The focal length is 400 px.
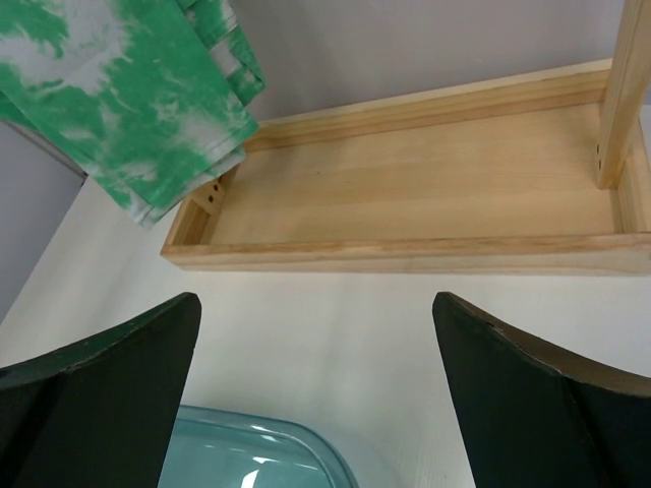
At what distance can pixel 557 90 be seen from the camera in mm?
459

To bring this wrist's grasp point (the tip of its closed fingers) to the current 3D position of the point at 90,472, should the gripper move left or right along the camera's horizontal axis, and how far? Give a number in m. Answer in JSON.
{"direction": "left", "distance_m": 0.044}

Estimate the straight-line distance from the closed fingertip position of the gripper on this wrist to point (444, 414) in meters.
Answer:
0.283

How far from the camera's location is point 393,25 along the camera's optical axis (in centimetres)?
46.7

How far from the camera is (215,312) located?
0.538 metres

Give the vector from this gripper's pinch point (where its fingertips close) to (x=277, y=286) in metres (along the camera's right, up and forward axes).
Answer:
(-0.059, -0.030, 0.370)

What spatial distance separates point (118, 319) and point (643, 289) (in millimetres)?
660

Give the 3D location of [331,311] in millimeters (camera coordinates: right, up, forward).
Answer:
(7, -75, 470)

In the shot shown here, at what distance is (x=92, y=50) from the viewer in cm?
32.6

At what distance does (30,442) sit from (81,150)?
1.217 ft

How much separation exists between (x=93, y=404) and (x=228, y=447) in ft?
1.306

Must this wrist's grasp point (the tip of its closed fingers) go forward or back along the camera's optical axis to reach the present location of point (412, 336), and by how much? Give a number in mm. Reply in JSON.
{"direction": "forward", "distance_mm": 268}

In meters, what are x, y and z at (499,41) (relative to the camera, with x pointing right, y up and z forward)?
(0.201, 0.238, 0.454)

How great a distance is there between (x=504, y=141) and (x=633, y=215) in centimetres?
17.8

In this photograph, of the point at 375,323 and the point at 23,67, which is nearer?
the point at 23,67

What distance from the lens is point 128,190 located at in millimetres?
406

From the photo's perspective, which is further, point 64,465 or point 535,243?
point 535,243

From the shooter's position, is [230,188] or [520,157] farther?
[230,188]

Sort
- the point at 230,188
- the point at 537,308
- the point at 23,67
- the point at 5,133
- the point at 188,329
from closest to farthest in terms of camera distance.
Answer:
1. the point at 188,329
2. the point at 23,67
3. the point at 537,308
4. the point at 230,188
5. the point at 5,133

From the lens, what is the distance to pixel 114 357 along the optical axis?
0.088m

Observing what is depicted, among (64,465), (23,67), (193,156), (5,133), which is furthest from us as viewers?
(5,133)

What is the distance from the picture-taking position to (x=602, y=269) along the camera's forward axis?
0.364 meters

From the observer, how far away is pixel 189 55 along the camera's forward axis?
14.34 inches

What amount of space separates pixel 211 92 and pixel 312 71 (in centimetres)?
20.9

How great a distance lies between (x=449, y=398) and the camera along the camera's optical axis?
37.5 cm

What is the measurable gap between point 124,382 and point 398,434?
1.114 feet

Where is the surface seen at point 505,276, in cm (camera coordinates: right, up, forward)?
(18.5, -2.9, 40.9)
